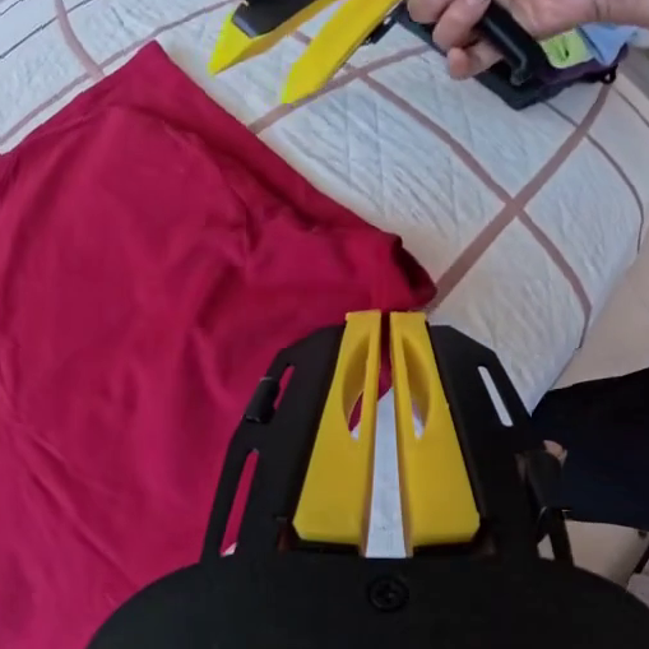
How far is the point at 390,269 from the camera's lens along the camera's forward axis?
0.23 meters

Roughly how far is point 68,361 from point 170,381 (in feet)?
0.25

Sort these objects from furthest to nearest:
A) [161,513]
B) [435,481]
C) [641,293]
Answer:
[641,293], [161,513], [435,481]

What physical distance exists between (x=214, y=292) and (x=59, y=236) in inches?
5.39

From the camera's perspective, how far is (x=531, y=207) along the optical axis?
0.29 metres

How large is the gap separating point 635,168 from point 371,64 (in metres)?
0.36

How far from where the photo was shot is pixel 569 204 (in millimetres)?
293

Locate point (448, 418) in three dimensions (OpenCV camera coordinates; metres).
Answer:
(0.029, 0.023, 0.081)

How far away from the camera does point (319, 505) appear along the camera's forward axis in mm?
67

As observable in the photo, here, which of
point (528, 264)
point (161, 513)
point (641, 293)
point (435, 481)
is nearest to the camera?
point (435, 481)

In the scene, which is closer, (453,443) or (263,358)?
(453,443)

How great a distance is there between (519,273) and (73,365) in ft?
1.14

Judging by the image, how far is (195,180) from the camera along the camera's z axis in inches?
9.66

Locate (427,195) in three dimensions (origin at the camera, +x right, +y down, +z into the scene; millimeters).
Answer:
(84, -108, 277)

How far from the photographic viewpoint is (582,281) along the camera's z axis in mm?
279

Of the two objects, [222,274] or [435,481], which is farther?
[222,274]

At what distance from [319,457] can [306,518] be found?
0.01 m

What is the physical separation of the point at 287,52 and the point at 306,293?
26.5 cm

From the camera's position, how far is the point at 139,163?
0.802 feet

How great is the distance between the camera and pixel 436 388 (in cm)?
9.0

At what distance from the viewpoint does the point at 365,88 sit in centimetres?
30.0

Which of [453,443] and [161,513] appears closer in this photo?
[453,443]

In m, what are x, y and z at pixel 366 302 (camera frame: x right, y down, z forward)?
(0.028, -0.014, 0.238)
